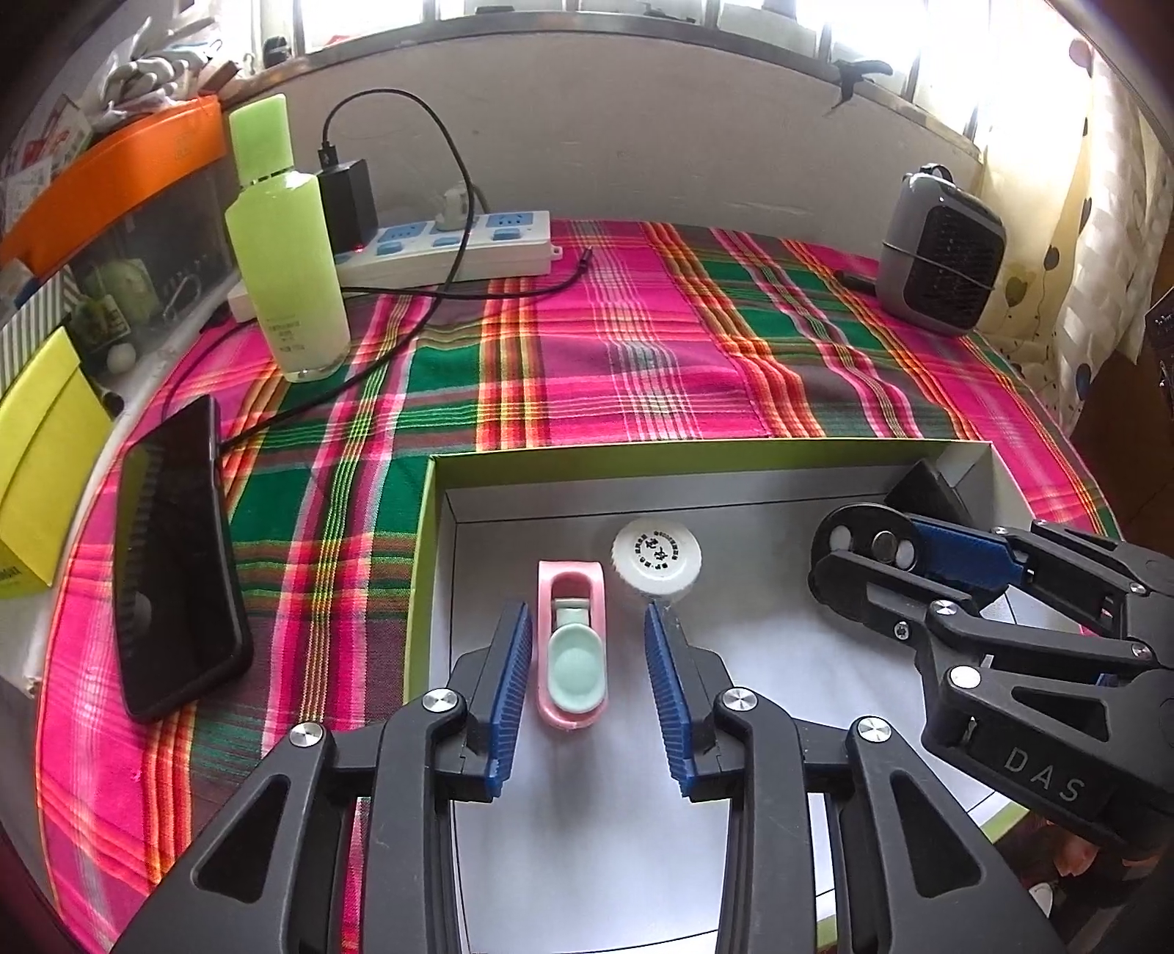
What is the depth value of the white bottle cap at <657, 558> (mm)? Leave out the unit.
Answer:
128
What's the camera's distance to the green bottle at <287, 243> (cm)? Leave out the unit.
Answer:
14.9
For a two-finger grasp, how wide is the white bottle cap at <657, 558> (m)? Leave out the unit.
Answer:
0.027
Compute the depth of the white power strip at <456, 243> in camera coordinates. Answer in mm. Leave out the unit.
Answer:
256
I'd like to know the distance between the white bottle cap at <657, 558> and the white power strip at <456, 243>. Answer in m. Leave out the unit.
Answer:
0.250
